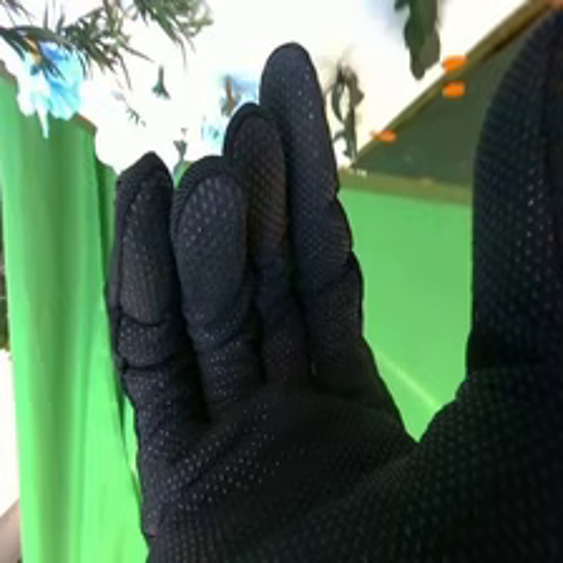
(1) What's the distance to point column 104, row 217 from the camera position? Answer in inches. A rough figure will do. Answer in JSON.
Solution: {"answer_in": 37}
